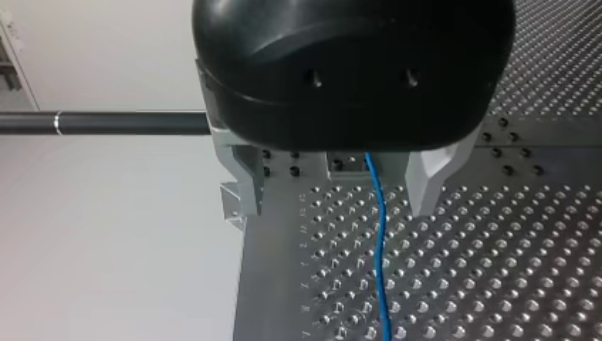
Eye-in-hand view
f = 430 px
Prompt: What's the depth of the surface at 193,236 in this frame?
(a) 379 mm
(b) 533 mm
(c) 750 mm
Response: a

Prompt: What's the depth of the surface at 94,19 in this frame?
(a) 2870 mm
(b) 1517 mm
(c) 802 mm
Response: b

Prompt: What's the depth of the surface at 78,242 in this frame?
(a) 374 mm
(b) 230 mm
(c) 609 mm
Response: a

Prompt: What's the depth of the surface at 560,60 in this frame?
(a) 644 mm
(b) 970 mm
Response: a

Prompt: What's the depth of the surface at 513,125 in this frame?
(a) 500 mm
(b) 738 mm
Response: a

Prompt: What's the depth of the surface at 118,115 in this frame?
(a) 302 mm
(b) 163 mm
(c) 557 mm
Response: c

